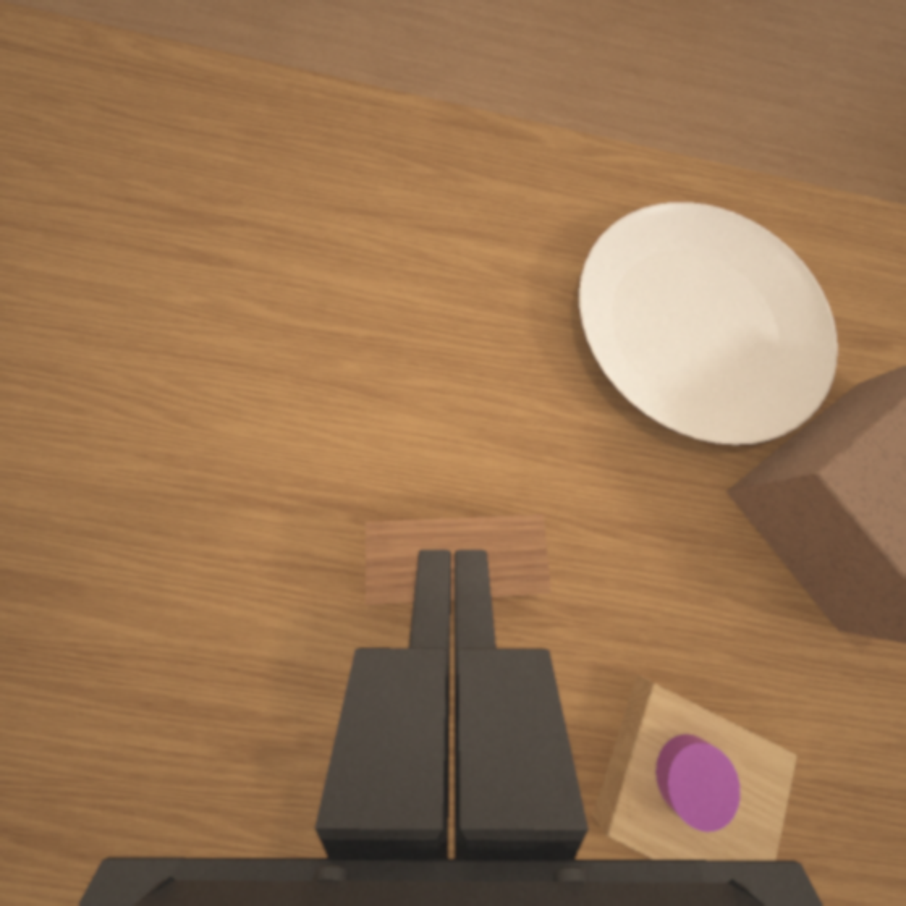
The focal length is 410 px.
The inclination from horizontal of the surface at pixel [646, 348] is 0 degrees.
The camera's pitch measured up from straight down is 15 degrees.
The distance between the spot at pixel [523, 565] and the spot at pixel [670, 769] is 10 centimetres.
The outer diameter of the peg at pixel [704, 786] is 3 centimetres.
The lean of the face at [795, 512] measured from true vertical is 0 degrees.
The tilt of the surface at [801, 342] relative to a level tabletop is 24 degrees.
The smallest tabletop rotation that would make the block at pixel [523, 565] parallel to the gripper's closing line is 3 degrees.
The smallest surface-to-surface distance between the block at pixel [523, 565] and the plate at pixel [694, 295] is 8 centimetres.
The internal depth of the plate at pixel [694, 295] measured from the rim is 1 centimetre.
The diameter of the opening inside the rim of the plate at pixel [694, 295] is 15 centimetres.
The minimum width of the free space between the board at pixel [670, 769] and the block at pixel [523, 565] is 6 centimetres.
